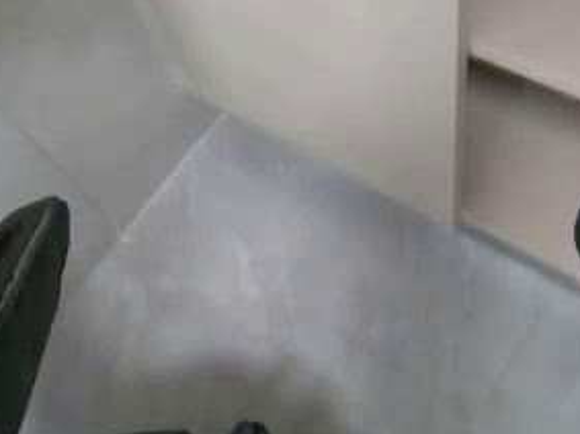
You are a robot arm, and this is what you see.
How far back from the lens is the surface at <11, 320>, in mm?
97mm

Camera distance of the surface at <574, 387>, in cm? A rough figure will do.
81cm

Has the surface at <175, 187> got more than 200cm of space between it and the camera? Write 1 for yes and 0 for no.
0

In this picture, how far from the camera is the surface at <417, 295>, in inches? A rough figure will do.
35in

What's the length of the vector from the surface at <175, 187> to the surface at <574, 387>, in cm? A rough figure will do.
62cm

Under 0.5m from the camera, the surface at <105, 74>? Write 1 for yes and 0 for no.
0

